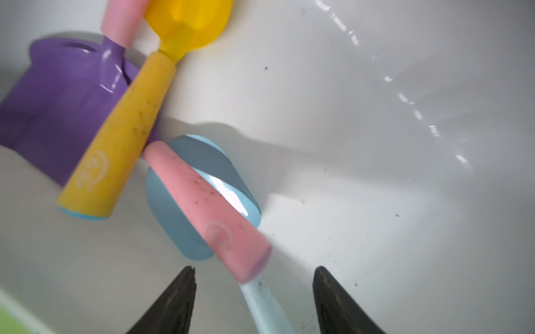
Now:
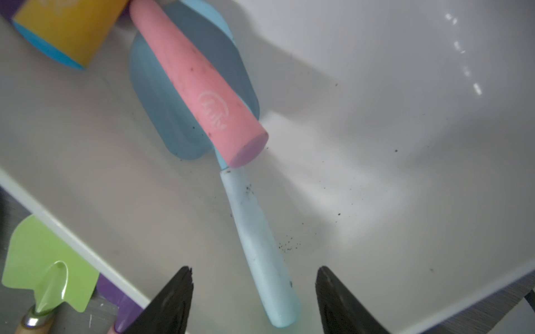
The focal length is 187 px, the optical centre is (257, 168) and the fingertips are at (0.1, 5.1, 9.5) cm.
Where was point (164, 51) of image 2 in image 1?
[173, 187]
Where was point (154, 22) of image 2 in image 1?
[163, 163]
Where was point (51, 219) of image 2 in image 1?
out of view
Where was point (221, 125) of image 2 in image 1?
[227, 252]
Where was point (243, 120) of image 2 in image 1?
[247, 242]
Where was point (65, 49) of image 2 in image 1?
[94, 213]
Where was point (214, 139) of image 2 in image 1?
[224, 263]
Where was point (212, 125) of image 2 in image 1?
[220, 251]
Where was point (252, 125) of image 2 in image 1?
[255, 244]
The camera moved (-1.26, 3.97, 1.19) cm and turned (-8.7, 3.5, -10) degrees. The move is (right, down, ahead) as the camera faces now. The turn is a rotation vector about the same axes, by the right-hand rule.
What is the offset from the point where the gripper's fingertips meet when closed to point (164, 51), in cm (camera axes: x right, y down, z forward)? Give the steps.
In image 1: (173, 187)
Lens distortion: small, but non-square pixels can throw off triangulation
Depth ≈ 10.2 cm
Right of the camera ≈ -5.1 cm
Down from the camera ≈ -5.9 cm
Offset = (right, down, depth) − fingertips = (-5.1, -5.9, 10.2) − (0.1, 5.1, 9.5) = (-5.2, -11.0, 0.7) cm
If I closed now, would that point be between the fingertips? no
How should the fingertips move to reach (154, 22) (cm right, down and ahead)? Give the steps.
In image 1: (163, 163)
Lens distortion: small, but non-square pixels can throw off triangulation
Depth ≈ 10.4 cm
Right of the camera ≈ -5.7 cm
Down from the camera ≈ -7.6 cm
Offset = (right, down, depth) − fingertips = (-5.7, -7.6, 10.4) − (0.1, 5.1, 9.5) = (-5.8, -12.7, 0.9) cm
If I closed now, would that point be between the fingertips? no
